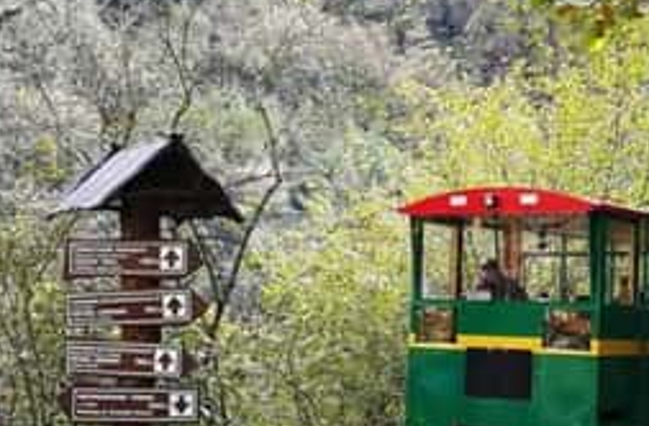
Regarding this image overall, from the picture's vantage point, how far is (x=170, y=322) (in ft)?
31.8

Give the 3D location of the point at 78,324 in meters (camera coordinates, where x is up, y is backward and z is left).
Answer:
(-0.85, -9.97, 1.85)

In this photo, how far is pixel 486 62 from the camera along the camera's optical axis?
37.7 metres

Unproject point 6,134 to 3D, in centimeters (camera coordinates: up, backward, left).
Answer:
(117, -2047, 482)

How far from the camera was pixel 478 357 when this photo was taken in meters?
11.5

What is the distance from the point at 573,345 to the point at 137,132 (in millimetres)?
7477

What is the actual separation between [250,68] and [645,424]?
432 inches

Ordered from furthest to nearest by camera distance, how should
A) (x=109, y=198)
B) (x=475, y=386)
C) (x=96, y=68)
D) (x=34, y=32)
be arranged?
(x=34, y=32) > (x=96, y=68) > (x=475, y=386) > (x=109, y=198)

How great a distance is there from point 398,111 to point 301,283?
38.2 feet

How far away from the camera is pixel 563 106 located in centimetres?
1929

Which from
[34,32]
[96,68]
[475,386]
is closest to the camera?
[475,386]

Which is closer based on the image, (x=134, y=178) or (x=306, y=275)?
(x=134, y=178)

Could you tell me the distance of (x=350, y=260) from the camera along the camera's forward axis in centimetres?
1675

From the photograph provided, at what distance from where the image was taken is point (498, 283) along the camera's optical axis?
11618mm

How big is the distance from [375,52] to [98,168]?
2507cm

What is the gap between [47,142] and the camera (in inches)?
545

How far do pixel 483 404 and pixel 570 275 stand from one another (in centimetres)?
138

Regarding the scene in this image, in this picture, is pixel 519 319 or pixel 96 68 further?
pixel 96 68

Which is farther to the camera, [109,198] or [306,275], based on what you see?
[306,275]

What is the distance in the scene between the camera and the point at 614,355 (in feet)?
35.8

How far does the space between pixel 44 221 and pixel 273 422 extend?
438 centimetres

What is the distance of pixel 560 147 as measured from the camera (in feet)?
62.9

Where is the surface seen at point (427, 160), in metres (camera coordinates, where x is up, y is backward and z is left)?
(0.81, -19.95, -1.59)
